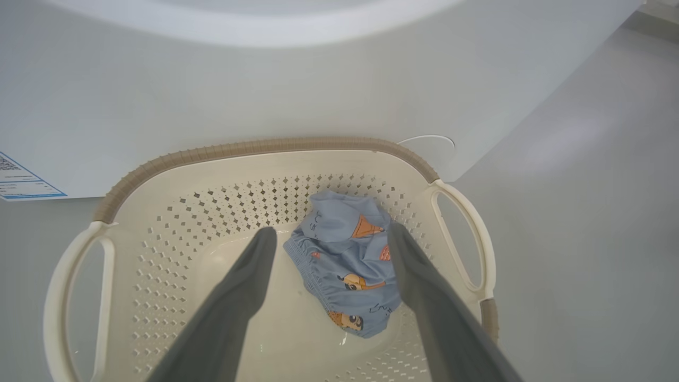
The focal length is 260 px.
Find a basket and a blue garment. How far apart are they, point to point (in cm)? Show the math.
Basket: at (180, 216), depth ≈ 26.9 cm
Blue garment: at (336, 245), depth ≈ 27.4 cm
Difference across the image ≈ 16.6 cm
Depth difference = 27.4 − 26.9 = 0.5 cm
Distance = √(difference across the image² + depth difference²) = √(16.6² + 0.5²) = 16.6 cm
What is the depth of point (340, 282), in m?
0.281
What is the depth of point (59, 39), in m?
0.155
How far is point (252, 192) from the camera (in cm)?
29.3
